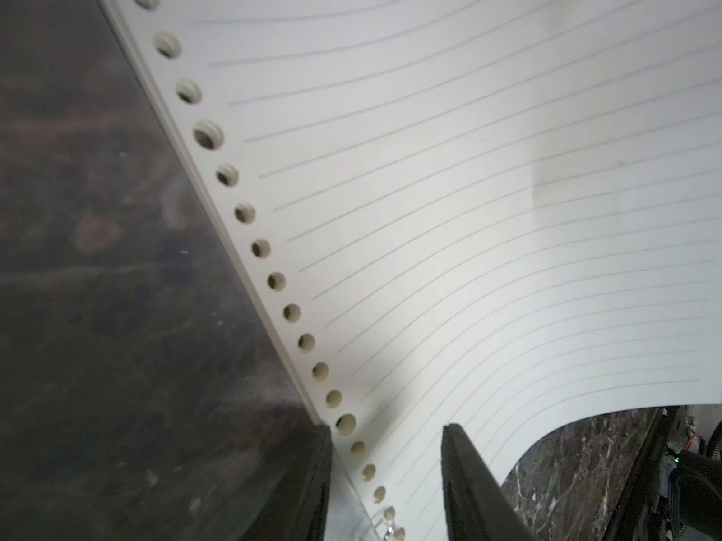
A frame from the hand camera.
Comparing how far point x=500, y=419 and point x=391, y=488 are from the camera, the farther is point x=500, y=419.
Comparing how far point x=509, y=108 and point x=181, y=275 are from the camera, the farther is point x=509, y=108.
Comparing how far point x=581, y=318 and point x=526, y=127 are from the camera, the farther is point x=581, y=318.
